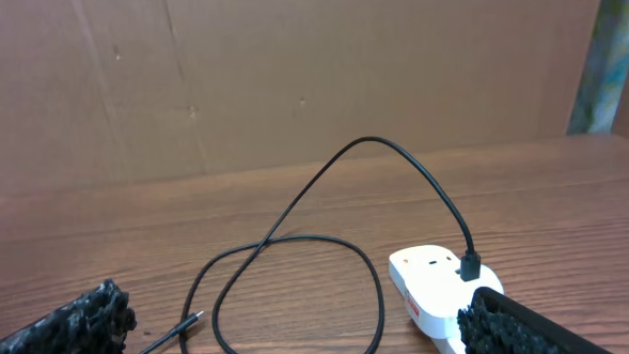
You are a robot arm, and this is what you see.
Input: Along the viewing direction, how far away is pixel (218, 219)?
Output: 19.3 inches.
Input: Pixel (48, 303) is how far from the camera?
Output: 14.4 inches.
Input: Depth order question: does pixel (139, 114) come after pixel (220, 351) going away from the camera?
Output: Yep.
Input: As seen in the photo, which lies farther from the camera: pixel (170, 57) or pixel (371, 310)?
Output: Pixel (170, 57).
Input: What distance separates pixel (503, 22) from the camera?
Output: 22.0 inches.
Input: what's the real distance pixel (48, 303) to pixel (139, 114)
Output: 13.2 inches.
